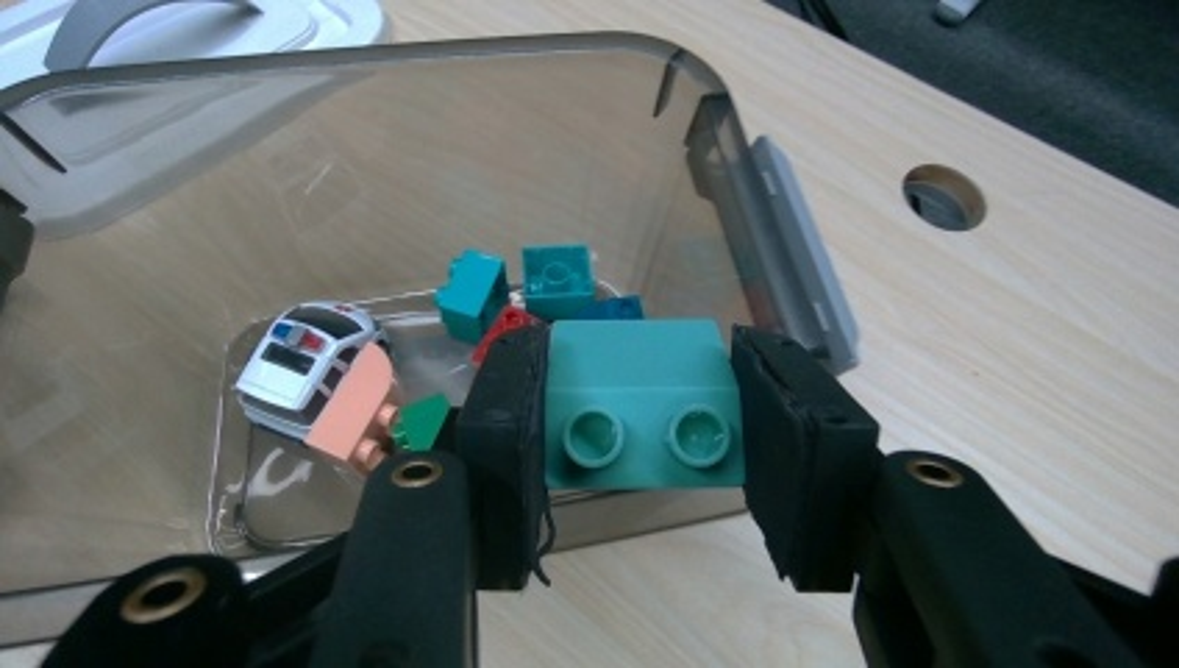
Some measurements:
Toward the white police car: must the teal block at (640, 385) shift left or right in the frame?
Left
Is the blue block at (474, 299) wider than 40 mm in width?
No
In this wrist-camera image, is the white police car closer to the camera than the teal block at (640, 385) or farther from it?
Farther
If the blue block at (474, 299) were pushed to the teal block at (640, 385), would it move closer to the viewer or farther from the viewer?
Closer
